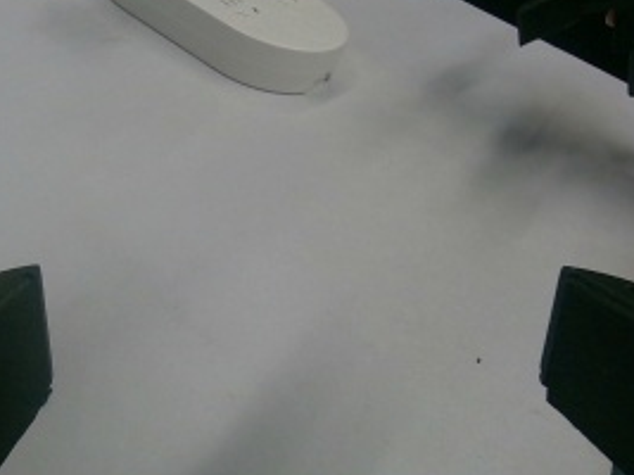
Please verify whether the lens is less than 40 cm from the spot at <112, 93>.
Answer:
Yes
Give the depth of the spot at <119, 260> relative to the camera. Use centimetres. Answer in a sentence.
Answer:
The camera sees the spot at <119, 260> at a depth of 19.8 cm.
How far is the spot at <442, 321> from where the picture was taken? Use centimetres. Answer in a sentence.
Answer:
In this image, the depth of the spot at <442, 321> is roughly 24.0 cm.
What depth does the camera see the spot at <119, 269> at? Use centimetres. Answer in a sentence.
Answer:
The camera is separated from the spot at <119, 269> by 19.5 cm.
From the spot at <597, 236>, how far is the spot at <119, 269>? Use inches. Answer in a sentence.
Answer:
The direct distance between the spot at <597, 236> and the spot at <119, 269> works out to 11.1 in.
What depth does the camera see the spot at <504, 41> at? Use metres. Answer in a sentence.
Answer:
In camera coordinates, the spot at <504, 41> has a depth of 0.517 m.
